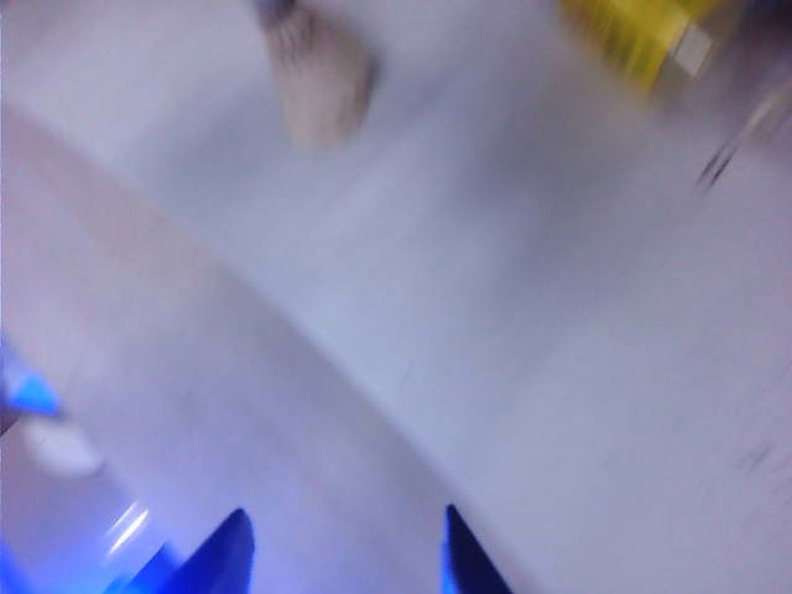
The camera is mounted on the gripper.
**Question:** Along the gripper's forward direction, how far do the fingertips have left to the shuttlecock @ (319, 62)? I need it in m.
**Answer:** 0.279 meters

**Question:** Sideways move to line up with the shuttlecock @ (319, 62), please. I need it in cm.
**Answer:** left: 4.4 centimeters

